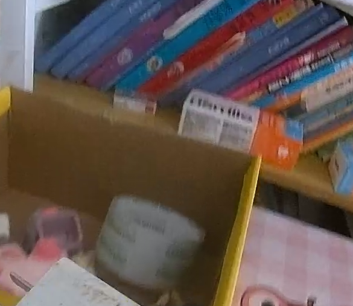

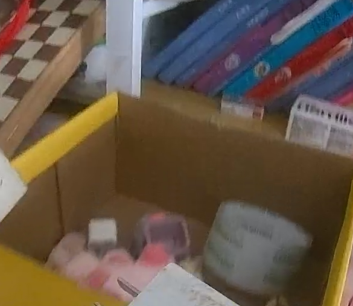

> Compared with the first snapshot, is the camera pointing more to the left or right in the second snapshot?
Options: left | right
left
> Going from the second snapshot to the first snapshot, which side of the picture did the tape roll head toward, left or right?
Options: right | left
left
